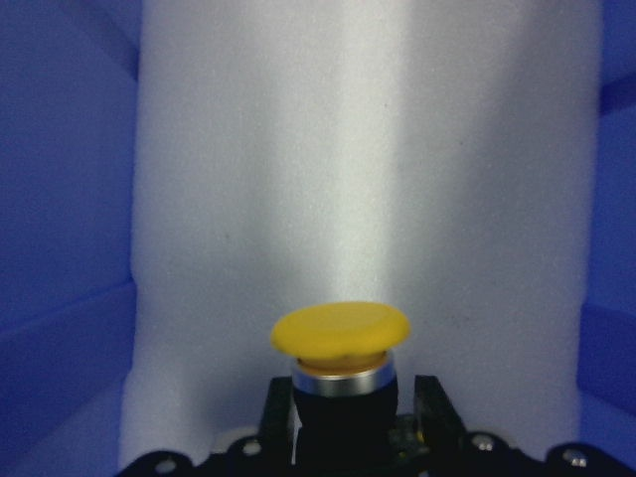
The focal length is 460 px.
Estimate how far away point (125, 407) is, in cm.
17.2
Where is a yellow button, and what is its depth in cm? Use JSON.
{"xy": [350, 335], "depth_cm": 14.2}
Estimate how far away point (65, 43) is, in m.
0.114
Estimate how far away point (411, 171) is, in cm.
17.8
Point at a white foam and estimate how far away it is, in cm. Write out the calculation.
Location: (392, 153)
Endpoints: (133, 231), (586, 231)
Span in the image = 586 - 133 = 453 px
Real span ≈ 17.4 cm
Depth = focal length × real span / span in the image = 460 × 17.4 / 453 = 17.7 cm
